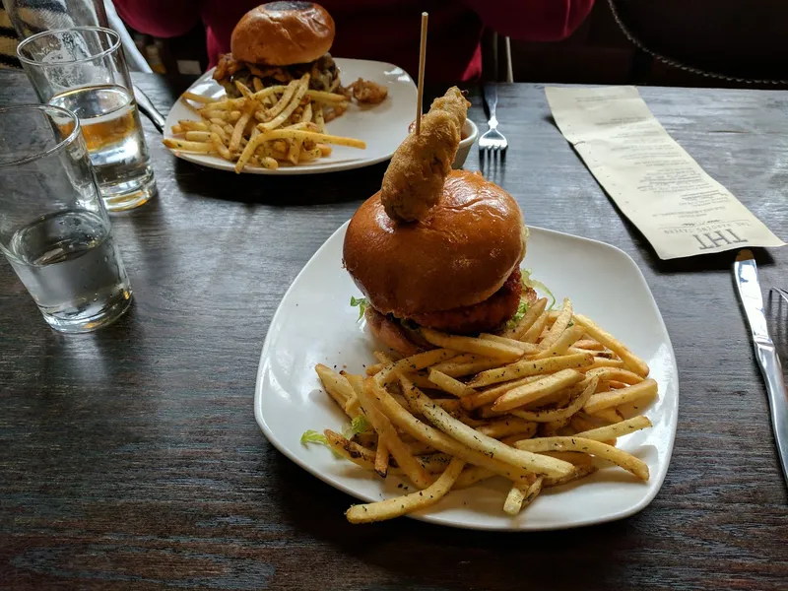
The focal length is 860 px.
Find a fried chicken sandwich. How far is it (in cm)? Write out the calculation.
Position in the image: (435, 241)
Endpoints: (429, 346), (449, 90)
Size in pixels = sqrt((449 - 429)^2 + (346 - 90)^2) = 257 px
Physical size: about 15.1 cm
Distance from the camera = focal length * physical size / size in pixels = 860 * 15.1 / 257 = 50.5 cm
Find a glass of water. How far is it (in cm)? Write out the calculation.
Position in the image: (96, 105)
Endpoints: (56, 31), (143, 202)
Size in pixels = sqrt((143 - 56)^2 + (202 - 31)^2) = 192 px
Physical size: about 15.1 cm
Distance from the camera = focal length * physical size / size in pixels = 860 * 15.1 / 192 = 67.6 cm
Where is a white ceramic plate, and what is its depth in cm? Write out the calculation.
Position in the image: (352, 348)
Endpoints: (257, 374), (677, 392)
Size in pixels = sqrt((677 - 257)^2 + (392 - 374)^2) = 420 px
Physical size: about 26.0 cm
Distance from the camera = focal length * physical size / size in pixels = 860 * 26.0 / 420 = 53.2 cm
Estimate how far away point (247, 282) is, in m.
0.628
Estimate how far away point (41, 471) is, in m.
0.491
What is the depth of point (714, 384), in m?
0.535
